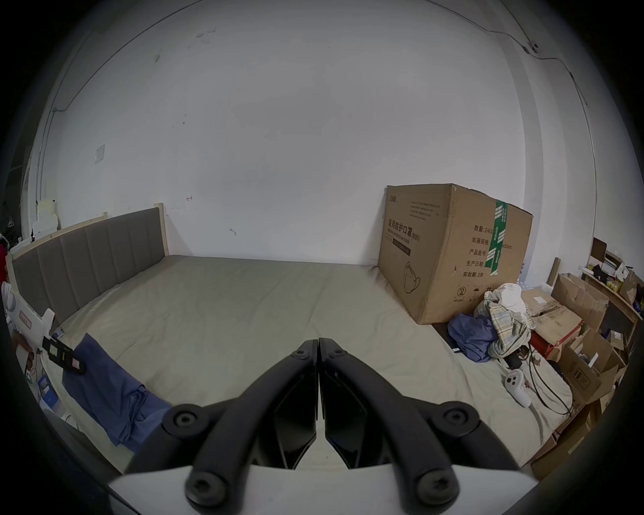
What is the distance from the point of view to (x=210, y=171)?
38.90 inches

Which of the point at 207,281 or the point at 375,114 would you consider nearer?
the point at 207,281

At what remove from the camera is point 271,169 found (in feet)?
3.303

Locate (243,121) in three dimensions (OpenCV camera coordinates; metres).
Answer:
(-0.472, -0.821, 0.895)

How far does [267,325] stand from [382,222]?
34.84 inches

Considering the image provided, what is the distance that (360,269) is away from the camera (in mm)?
1105

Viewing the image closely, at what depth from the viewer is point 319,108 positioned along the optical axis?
885mm

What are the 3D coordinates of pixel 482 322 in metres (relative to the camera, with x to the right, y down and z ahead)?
(0.530, 0.211, 0.460)

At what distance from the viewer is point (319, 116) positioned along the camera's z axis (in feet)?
2.963

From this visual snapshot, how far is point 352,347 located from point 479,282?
53.8cm

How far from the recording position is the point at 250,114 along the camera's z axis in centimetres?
88.1

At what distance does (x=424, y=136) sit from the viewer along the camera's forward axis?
927 mm

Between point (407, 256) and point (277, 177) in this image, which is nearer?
point (407, 256)

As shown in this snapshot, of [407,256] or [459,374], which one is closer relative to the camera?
[459,374]

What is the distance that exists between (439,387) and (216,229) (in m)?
1.345

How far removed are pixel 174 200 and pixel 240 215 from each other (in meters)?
0.540

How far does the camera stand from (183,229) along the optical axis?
1.097m

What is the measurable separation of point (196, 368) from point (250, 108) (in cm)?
129.5

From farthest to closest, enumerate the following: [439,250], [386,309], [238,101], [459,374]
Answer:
[238,101], [386,309], [439,250], [459,374]

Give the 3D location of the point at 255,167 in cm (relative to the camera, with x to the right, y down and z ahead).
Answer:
(-39.4, -53.3, 99.8)

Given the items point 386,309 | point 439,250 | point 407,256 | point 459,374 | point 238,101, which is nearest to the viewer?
point 459,374

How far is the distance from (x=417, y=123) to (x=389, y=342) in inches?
48.22

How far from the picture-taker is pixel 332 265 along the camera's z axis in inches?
44.24
